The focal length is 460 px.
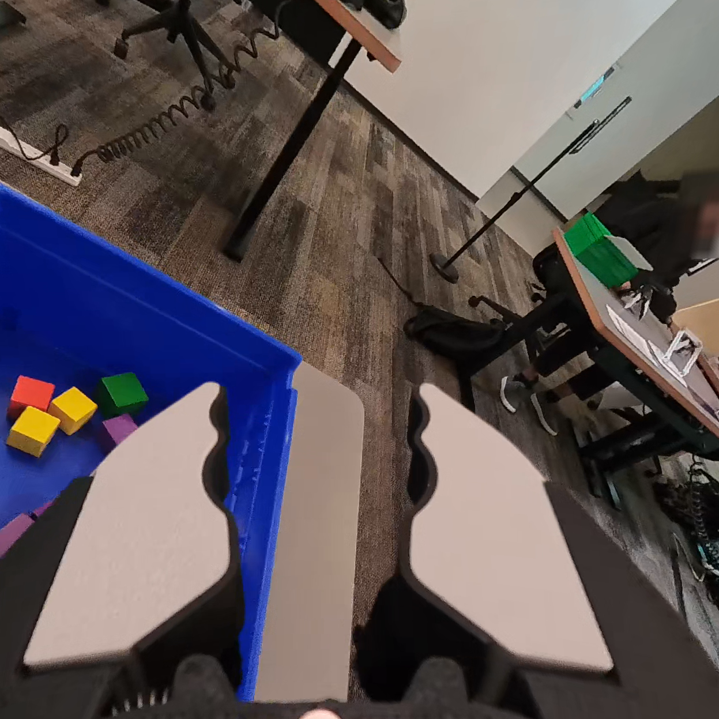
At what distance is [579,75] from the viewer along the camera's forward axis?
13.247 ft

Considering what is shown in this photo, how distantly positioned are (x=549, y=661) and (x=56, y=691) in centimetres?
6.3

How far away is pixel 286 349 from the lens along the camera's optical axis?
0.342m

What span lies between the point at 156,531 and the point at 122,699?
0.082 ft

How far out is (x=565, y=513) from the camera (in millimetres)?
85

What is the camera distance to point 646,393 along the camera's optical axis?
204.9cm

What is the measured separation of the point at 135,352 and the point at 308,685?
0.888 ft

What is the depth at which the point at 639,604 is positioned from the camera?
68mm

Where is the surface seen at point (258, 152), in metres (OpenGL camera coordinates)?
(-0.529, 0.995, -2.448)

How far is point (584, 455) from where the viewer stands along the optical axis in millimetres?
2809

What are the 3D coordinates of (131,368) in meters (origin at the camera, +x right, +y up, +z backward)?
(-0.176, -0.011, -0.342)

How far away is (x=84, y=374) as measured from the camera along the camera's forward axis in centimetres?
33.2

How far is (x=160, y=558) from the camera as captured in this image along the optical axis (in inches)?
2.67

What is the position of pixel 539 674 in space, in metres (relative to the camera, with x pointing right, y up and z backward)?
(0.023, -0.041, -0.057)

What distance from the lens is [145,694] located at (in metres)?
0.057
